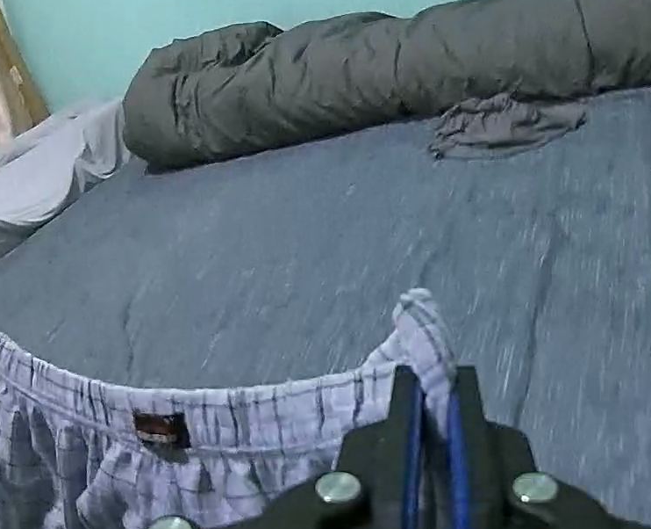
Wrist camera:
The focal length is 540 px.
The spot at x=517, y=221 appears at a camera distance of 51.8cm.
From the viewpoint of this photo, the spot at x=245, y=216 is 76.5cm away.
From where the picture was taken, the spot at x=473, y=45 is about 78.0cm away.
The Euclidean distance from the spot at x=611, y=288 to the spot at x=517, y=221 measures 15.2cm.
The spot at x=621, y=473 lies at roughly 25.6cm from the camera.
